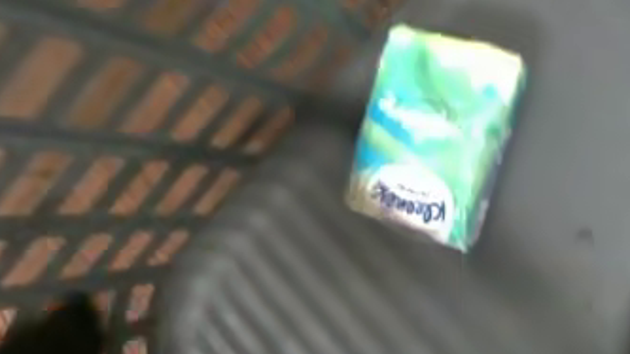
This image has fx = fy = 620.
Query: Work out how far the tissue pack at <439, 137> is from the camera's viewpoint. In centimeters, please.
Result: 22.9
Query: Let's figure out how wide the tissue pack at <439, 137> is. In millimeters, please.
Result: 53
